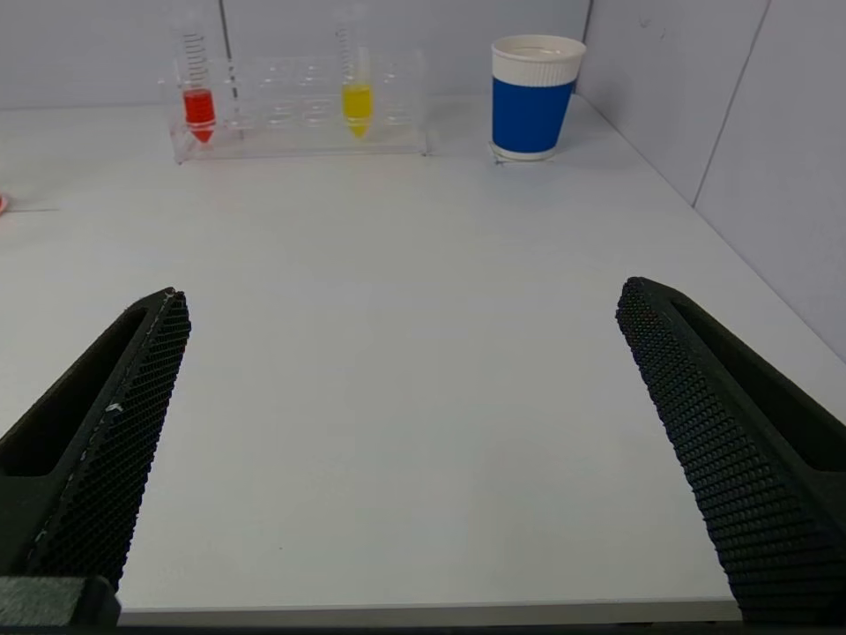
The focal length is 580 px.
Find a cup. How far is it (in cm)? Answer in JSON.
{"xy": [537, 60], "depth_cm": 45.5}
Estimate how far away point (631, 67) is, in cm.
53.2
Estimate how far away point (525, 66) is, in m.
0.461
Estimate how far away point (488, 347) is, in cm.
32.1
